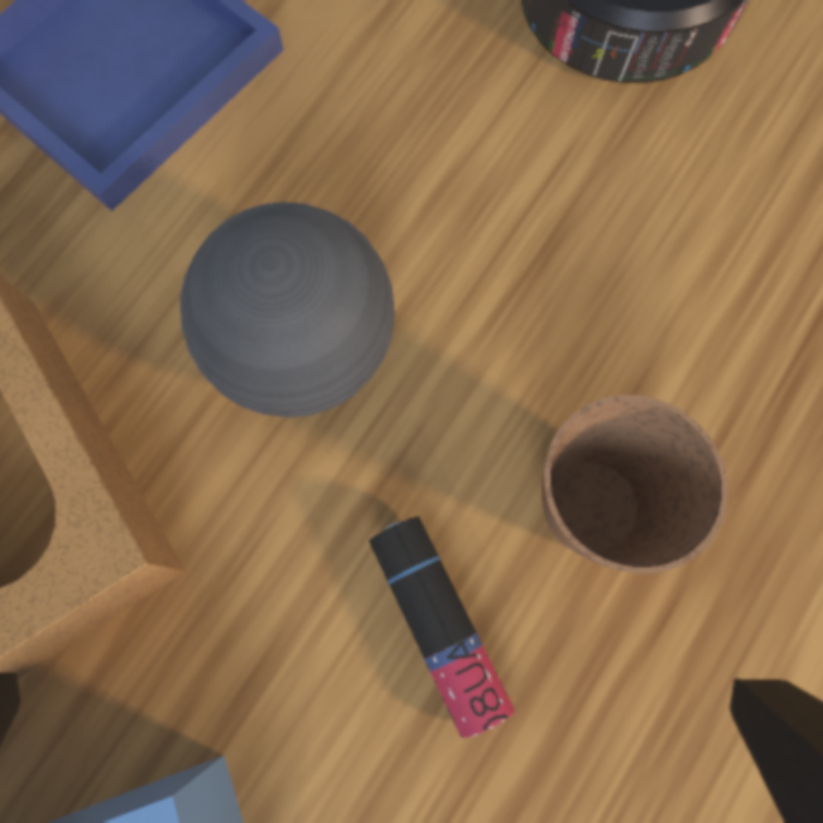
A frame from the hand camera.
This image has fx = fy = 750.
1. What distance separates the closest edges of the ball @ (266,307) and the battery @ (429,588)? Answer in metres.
0.041
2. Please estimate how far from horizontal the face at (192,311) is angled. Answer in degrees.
53
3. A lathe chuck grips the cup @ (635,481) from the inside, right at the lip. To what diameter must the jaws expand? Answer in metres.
0.045
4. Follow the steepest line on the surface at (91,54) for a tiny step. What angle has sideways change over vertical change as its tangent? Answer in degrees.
90
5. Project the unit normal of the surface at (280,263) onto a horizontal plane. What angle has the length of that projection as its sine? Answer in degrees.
7
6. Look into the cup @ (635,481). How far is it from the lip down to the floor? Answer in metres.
0.048
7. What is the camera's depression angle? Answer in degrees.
75
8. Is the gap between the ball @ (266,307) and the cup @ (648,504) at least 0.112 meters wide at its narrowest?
No.
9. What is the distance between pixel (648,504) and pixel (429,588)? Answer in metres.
0.076
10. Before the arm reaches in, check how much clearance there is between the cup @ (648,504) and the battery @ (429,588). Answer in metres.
0.035
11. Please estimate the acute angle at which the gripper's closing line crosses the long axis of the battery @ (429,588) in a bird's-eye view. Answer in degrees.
64
